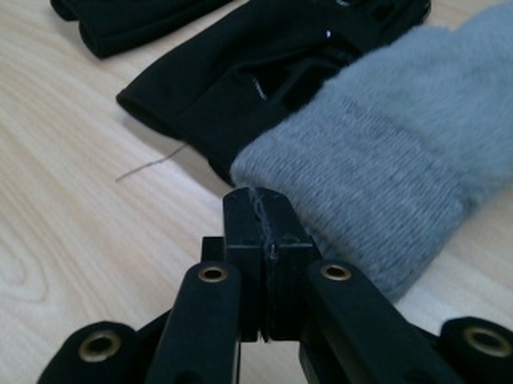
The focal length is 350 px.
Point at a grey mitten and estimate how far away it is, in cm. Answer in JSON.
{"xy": [412, 151], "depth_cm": 13.8}
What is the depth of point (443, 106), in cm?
14.9
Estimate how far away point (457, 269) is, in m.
0.153
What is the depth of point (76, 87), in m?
0.214
